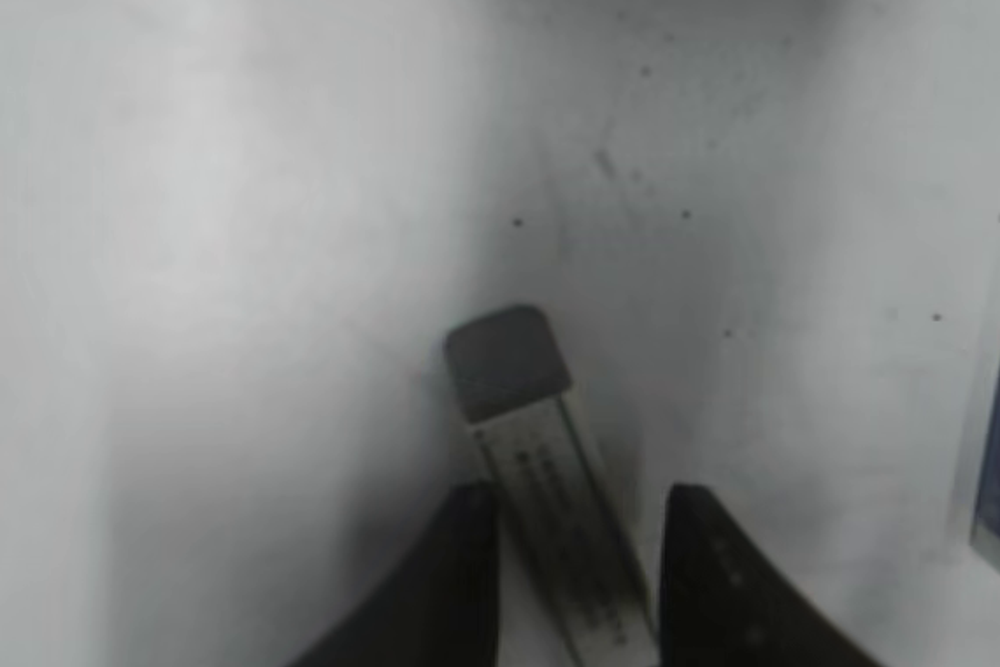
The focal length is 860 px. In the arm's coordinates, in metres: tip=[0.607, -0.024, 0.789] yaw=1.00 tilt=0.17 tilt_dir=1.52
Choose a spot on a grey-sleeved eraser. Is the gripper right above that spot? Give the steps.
Grey-sleeved eraser: at (553, 516)
Where the gripper would land: (572, 541)
Gap right in the image ≈ -0.003 m
Gap up in the image ≈ 0.004 m
Image right, in the arm's axes = (cos(yaw), sin(yaw)) = (cos(1.00), sin(1.00)) = (0.540, 0.841)
Image up, in the arm's axes = (-sin(yaw), cos(yaw)) = (-0.841, 0.540)
Move = gap right × image right + gap up × image up = -0.003 × (0.540, 0.841) + 0.004 × (-0.841, 0.540) = (-0.005, 0.000) m
New position = tip + move = (0.607, -0.024) + (-0.005, 0.000) = (0.602, -0.024) m
Distance to move = √((-0.005)² + 0.000²) = 0.005 m
Lined up (within 0.02 m)? 0.005 < 0.02, so yes
